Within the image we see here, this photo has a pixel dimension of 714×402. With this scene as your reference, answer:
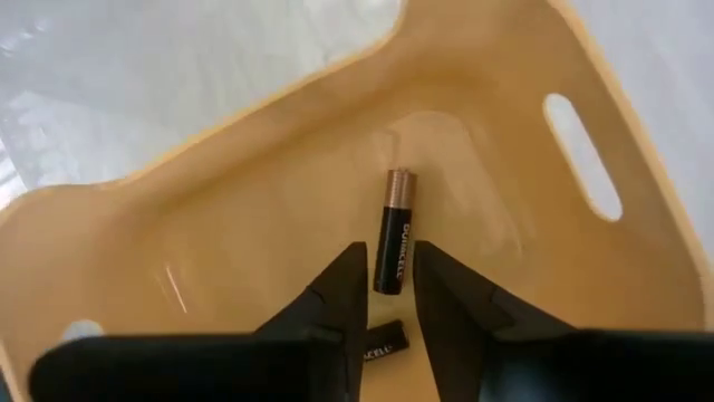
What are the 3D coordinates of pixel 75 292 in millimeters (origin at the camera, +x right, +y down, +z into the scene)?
(-85, 27, 108)

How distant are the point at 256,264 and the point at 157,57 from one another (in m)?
0.10

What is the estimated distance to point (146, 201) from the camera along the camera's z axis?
0.12 meters

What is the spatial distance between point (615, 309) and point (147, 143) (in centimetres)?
17.3

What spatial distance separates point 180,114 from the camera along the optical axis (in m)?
0.15

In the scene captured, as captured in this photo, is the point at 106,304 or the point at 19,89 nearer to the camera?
the point at 106,304

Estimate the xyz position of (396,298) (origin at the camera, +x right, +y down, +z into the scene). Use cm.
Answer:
(1.5, 3.6, 13.3)

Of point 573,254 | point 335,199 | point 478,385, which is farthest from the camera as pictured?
point 335,199

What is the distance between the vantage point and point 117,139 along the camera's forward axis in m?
0.15

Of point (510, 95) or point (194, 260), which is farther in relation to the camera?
point (194, 260)

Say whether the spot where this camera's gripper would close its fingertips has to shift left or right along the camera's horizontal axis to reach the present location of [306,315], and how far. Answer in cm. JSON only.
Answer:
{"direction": "left", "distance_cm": 1.9}

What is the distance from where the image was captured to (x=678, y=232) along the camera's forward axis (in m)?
0.07

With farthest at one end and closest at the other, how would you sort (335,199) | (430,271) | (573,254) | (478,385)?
(335,199) > (573,254) > (430,271) > (478,385)

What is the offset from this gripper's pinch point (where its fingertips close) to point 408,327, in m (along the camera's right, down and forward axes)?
(0.009, 0.027, 0.021)

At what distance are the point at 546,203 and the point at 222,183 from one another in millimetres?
112

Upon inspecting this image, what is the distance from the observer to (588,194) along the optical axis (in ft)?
0.31

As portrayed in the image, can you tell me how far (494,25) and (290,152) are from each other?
77 millimetres

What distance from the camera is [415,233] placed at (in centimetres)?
13.2

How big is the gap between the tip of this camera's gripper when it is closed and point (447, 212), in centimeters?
3.4

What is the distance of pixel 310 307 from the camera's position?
0.217ft

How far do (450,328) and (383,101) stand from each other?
8.0 centimetres

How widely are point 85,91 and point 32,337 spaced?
0.359ft

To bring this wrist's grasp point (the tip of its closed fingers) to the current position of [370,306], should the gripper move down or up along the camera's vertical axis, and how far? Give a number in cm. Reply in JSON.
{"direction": "down", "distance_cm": 2.0}

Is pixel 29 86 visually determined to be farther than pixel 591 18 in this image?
Yes

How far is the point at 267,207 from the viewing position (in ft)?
0.46

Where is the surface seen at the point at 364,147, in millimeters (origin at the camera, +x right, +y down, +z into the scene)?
(3, -20, 133)

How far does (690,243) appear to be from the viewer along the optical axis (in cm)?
7.0
